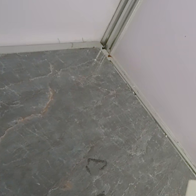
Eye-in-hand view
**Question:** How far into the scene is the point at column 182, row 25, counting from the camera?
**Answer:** Estimated at 26.4 inches.

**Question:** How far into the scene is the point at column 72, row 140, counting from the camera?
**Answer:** Estimated at 22.4 inches.

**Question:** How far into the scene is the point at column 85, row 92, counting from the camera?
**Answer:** Estimated at 26.4 inches.

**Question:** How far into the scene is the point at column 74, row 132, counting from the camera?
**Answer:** Estimated at 22.9 inches.

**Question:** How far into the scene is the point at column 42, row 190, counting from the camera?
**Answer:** Estimated at 18.8 inches.

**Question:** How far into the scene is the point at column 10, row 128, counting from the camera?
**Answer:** Estimated at 21.1 inches.

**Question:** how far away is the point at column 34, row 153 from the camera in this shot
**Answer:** It's roughly 20.5 inches from the lens.

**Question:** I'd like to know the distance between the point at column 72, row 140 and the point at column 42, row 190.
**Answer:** My estimate is 4.8 inches.

